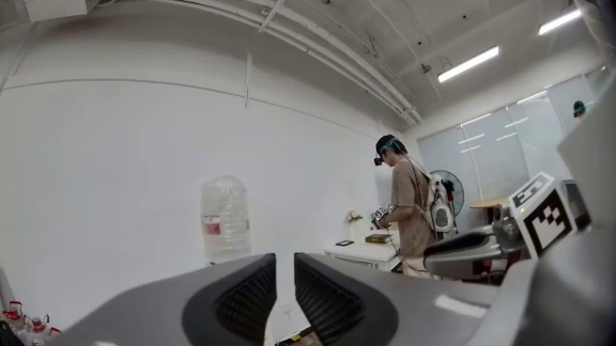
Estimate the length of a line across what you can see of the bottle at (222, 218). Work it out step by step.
Real span ≈ 25.0 cm
Endpoints: (201, 221), (248, 216)
Apparent span = sqrt((248 - 201)^2 + (221 - 216)^2) = 47 px
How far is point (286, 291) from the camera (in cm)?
106.6
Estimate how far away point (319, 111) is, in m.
1.750
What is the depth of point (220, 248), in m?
0.726
